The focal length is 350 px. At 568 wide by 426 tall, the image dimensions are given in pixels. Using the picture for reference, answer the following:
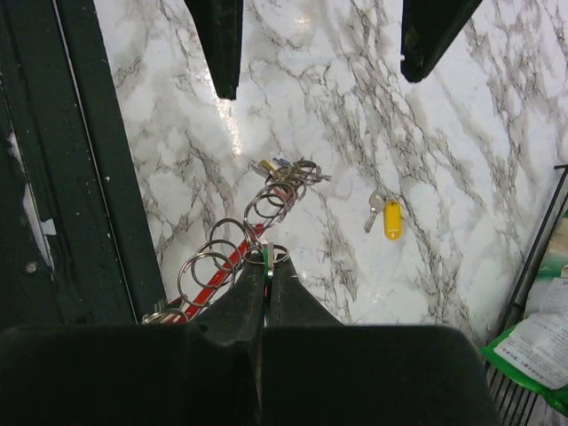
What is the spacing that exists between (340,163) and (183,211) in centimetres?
19.2

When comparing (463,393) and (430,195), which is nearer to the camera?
(463,393)

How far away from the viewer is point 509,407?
470mm

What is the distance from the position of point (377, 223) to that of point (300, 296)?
13.96 inches

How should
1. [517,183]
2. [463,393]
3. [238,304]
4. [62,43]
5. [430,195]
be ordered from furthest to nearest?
[517,183]
[430,195]
[62,43]
[238,304]
[463,393]

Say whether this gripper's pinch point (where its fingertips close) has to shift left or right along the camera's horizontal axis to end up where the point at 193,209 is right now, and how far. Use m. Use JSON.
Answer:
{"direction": "left", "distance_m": 0.095}

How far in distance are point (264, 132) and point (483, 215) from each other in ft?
1.041

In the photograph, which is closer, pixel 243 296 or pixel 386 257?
pixel 243 296

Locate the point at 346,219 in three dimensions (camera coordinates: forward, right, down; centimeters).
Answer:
(42.2, 7.3, 0.6)

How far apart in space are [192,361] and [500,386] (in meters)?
0.565

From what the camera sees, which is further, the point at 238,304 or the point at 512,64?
the point at 512,64

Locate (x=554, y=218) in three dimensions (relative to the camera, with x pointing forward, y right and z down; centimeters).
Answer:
(49.4, 38.5, 0.6)

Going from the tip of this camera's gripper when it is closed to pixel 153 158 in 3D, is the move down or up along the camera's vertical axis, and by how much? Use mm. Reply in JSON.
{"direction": "up", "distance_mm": 80}

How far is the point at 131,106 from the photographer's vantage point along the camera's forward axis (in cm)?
36.6

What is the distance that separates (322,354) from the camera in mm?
32

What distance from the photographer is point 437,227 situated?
45.3cm

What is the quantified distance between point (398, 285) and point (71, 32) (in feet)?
1.523

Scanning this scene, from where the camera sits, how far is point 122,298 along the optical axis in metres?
0.360

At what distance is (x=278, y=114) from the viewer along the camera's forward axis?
405 mm

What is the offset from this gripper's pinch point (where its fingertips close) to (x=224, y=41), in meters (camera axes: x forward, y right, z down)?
(-0.046, -0.012, -0.071)

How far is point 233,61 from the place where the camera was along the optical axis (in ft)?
0.360

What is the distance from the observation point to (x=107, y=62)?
0.364 meters

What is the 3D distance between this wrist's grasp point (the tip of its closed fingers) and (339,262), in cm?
28.1

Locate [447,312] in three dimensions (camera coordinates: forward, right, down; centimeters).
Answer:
(45.4, 21.2, 12.8)

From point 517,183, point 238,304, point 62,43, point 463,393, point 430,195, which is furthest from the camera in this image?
point 517,183

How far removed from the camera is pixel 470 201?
0.468 metres

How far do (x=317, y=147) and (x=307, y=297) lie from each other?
33.8 centimetres
